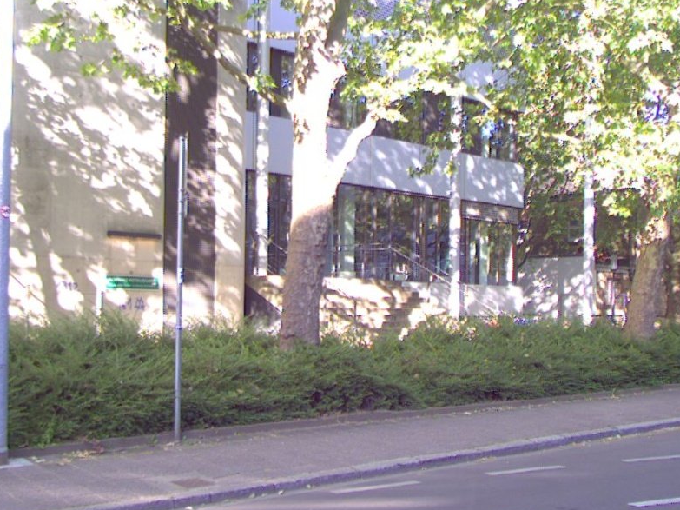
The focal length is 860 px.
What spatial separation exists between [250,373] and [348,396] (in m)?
1.48

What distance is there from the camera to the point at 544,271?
45.1 meters

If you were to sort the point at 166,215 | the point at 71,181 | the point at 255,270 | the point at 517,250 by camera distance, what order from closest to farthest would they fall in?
the point at 71,181 → the point at 166,215 → the point at 255,270 → the point at 517,250

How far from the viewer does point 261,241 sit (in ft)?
70.4

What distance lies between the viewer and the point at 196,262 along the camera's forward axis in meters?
19.0

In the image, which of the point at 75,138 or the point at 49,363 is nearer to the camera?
the point at 49,363

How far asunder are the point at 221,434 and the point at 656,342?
1039 cm

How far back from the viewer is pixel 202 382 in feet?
32.6

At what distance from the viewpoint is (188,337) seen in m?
11.3

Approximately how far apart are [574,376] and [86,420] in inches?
345

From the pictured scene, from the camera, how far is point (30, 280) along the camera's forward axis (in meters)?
16.4

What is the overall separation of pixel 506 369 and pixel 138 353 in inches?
246

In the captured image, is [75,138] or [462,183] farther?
[462,183]

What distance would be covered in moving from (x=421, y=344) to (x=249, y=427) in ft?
15.6

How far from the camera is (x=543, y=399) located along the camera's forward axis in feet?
45.5

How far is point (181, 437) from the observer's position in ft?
30.1

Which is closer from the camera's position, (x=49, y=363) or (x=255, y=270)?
(x=49, y=363)

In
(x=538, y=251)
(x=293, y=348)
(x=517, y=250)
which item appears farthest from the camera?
(x=538, y=251)

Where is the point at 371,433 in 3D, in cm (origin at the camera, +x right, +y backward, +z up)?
(36, -1008, -202)

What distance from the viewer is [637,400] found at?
14.2 m

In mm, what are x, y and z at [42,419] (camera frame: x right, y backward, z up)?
(-3041, -8574, -1605)

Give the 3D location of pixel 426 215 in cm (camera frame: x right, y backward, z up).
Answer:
(372, -3767, 165)

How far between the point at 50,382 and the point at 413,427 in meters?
4.39
